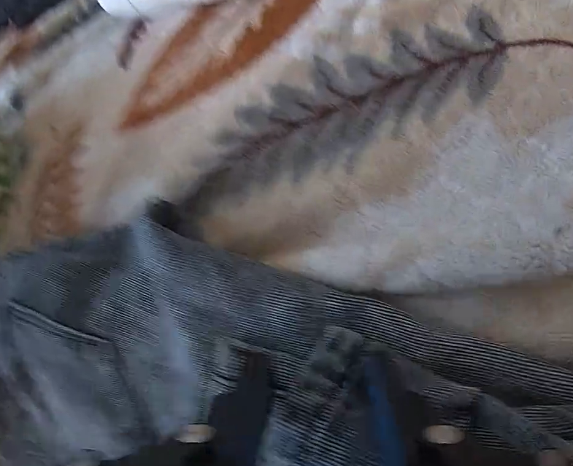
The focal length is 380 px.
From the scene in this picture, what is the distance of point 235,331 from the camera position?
5.76 inches

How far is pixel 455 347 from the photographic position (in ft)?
0.382

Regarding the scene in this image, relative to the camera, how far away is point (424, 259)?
0.135 metres

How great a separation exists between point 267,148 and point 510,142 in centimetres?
11.3

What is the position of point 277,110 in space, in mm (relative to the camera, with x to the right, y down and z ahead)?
(-5, -63, 188)

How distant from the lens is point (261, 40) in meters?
0.211

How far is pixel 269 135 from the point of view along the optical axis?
18.7 centimetres

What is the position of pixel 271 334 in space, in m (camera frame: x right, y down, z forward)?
(-0.006, 0.039, 0.140)

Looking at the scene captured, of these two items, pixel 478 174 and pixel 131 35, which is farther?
pixel 131 35

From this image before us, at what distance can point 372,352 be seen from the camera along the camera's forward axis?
0.116 m

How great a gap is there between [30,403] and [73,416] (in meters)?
0.052

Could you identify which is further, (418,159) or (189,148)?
(189,148)

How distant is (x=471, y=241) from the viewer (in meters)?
0.127

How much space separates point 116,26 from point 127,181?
20.2 centimetres

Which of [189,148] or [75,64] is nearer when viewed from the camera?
[189,148]

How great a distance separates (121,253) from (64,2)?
35.8 centimetres

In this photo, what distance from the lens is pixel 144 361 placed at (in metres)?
0.168

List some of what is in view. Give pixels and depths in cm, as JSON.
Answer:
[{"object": "leaf-patterned fleece blanket", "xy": [438, 175], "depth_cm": 14.1}]
